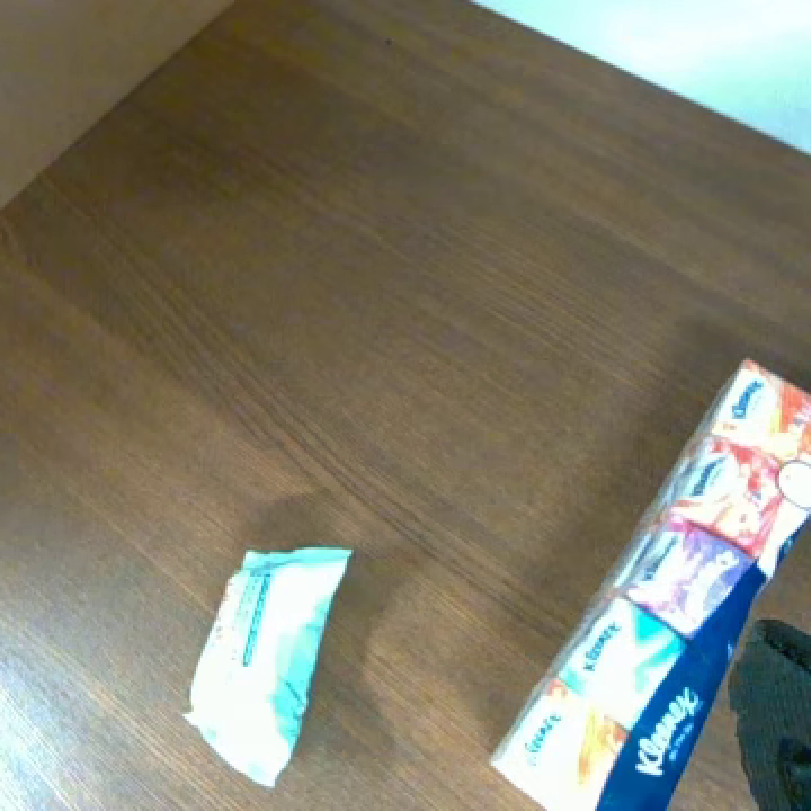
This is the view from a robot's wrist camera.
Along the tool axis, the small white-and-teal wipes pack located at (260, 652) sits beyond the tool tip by 22 cm.
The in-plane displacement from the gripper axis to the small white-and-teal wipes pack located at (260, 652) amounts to 6 cm to the left and 22 cm down.
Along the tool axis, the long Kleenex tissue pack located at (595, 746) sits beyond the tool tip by 17 cm.
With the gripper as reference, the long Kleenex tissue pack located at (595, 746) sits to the right.
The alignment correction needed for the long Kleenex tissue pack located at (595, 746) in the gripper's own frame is 10 cm to the right and 23 cm down.
